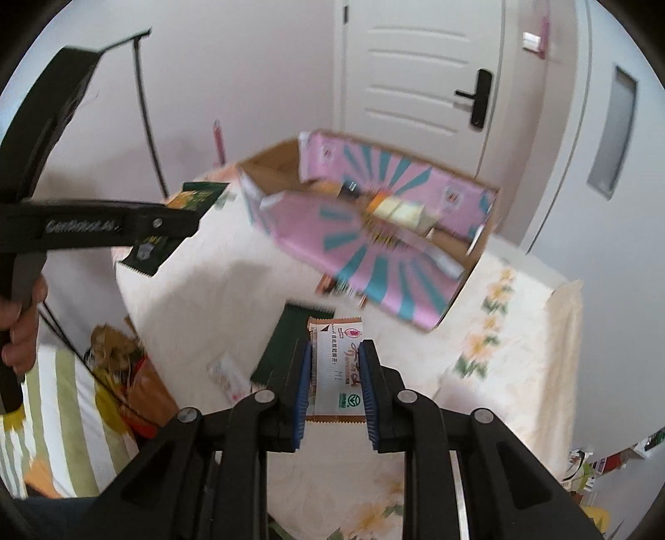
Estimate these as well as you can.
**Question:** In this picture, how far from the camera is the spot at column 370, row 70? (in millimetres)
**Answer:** 890 millimetres

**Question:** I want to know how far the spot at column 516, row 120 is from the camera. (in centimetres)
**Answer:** 64.2 centimetres

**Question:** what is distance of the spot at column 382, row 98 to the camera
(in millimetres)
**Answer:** 966 millimetres

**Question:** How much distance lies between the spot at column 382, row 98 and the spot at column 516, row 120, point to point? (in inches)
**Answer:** 24.9 inches

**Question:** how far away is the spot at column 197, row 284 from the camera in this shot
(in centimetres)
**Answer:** 28.4 centimetres

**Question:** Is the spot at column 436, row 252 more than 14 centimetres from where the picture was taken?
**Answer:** yes

